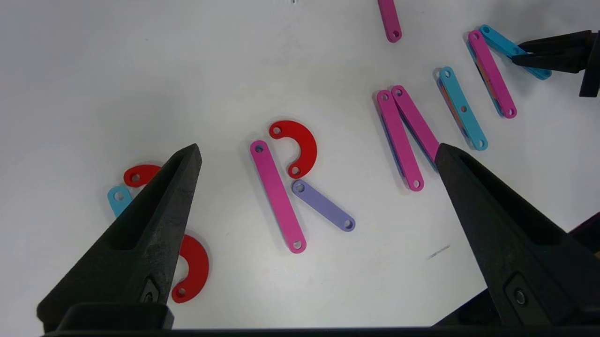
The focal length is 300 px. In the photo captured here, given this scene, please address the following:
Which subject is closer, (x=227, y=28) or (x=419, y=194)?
(x=227, y=28)

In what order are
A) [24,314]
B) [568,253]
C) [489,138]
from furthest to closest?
[489,138] > [24,314] > [568,253]

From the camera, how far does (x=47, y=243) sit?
0.296m

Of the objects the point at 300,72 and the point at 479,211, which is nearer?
the point at 479,211

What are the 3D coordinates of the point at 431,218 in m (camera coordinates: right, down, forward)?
(0.169, 0.066, 0.379)

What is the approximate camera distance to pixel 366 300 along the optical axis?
353 millimetres

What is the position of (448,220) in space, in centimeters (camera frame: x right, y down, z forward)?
(19.4, 7.0, 38.3)

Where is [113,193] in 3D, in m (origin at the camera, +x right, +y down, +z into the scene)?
(-0.183, 0.027, 0.300)

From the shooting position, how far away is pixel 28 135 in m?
0.302

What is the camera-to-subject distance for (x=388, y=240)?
365mm

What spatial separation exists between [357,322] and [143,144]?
31.2 centimetres

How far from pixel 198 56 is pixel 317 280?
0.942ft

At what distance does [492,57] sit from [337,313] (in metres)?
0.389

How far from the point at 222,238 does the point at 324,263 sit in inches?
4.69

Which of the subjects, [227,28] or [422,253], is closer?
[227,28]

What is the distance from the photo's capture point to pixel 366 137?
370 mm

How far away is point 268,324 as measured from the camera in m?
0.329

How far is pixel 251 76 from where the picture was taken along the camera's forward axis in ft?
1.145

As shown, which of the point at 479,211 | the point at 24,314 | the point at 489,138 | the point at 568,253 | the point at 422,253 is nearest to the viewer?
the point at 568,253

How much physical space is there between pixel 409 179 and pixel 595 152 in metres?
0.312

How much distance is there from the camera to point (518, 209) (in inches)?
3.49

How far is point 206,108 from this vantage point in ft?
1.103

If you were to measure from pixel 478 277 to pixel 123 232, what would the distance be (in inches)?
17.02
